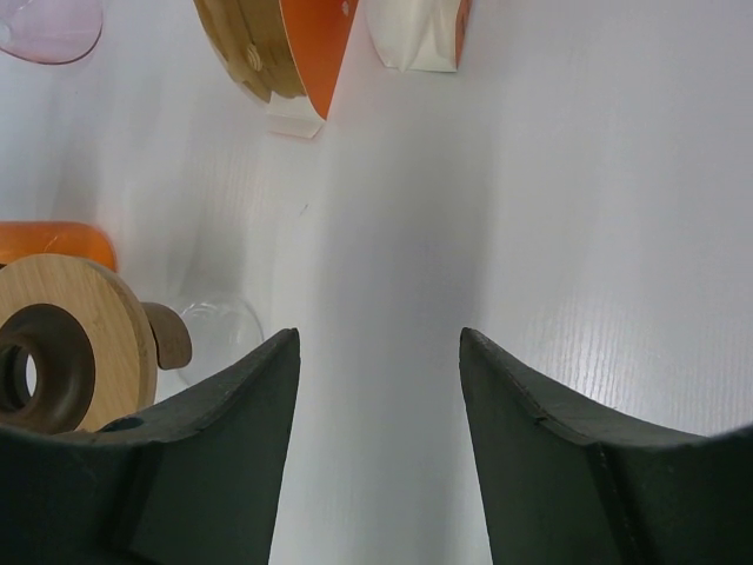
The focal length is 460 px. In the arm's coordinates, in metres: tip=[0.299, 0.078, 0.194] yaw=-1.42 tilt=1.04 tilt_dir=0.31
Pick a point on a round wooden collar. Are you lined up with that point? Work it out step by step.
Round wooden collar: pixel (68, 314)
Where the gripper would land, going straight down: (447, 340)
Gap right in the picture ≈ -0.165 m
Gap up in the picture ≈ 0.013 m
Picture right, in the arm's axes = (cos(yaw), sin(yaw)) = (cos(-1.42), sin(-1.42)) = (0.150, -0.989)
Picture up, in the arm's axes = (-sin(yaw), cos(yaw)) = (0.989, 0.150)
Move = gap right * picture right + gap up * picture up = -0.165 * (0.150, -0.989) + 0.013 * (0.989, 0.150) = (-0.012, 0.165) m
Goal = tip + move = (0.299, 0.078) + (-0.012, 0.165) = (0.287, 0.243) m
Distance to move = sqrt((-0.012)^2 + 0.165^2) = 0.165 m
Lined up (within 0.02 m)? 0.165 >= 0.02, so no
